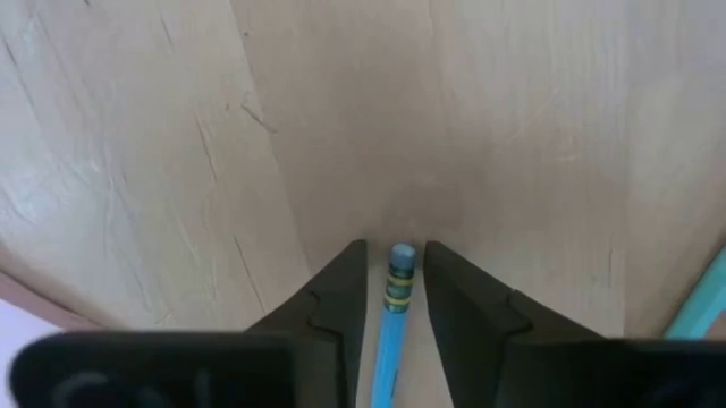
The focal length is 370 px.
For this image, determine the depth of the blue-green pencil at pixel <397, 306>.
~0.103m

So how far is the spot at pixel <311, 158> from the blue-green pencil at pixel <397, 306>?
~0.048m

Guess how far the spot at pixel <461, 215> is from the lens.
~0.098m

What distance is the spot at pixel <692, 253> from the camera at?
~0.102m

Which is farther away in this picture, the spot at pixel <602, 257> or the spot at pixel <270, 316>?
The spot at pixel <602, 257>

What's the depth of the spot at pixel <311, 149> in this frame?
~0.092m

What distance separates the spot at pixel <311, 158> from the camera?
~0.093m

